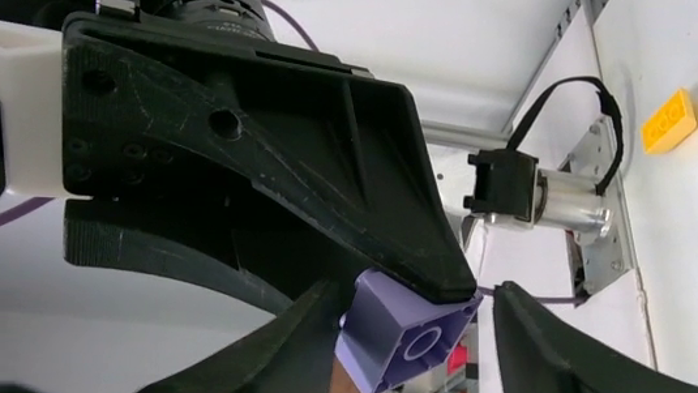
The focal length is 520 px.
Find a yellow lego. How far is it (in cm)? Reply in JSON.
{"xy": [672, 122], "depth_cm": 46.4}
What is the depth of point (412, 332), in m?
0.14
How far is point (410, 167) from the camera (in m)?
0.17
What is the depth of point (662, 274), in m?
0.48
